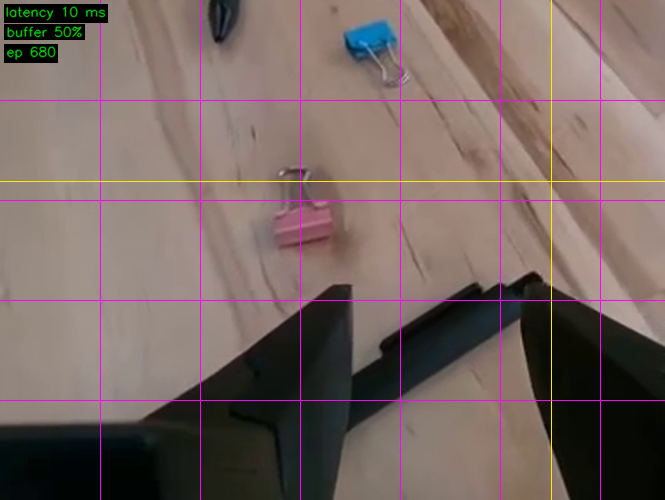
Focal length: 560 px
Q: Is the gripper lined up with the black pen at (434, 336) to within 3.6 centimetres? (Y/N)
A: Y.
